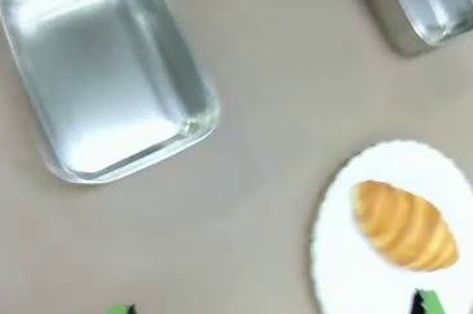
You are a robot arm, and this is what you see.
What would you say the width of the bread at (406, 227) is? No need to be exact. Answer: 7 cm.
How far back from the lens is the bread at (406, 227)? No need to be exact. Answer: 41 cm.
